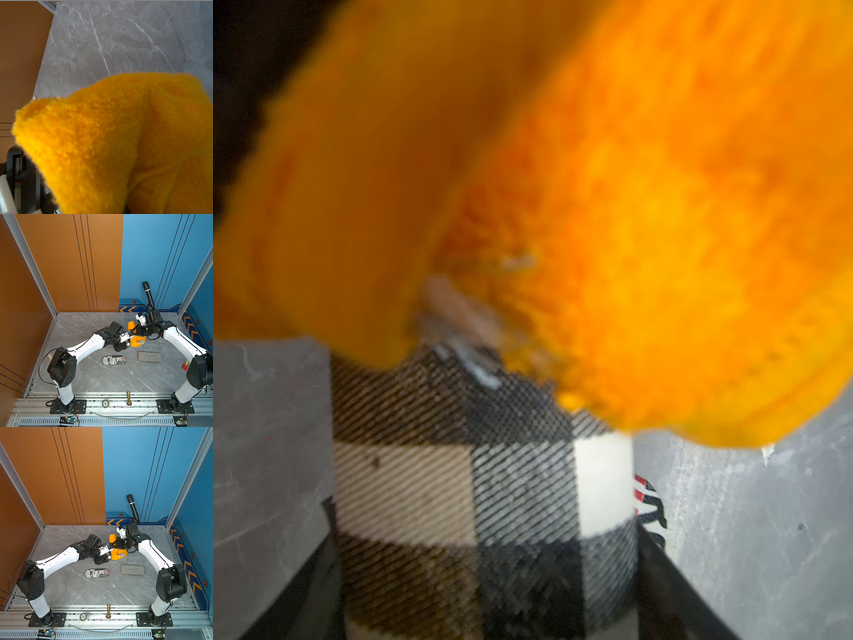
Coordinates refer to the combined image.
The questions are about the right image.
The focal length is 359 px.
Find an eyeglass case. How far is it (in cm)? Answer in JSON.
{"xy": [477, 487], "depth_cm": 6.3}
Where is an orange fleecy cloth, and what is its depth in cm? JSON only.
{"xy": [682, 222], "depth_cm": 5.0}
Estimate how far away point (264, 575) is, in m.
0.22
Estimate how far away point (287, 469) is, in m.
0.23
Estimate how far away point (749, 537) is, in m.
0.20
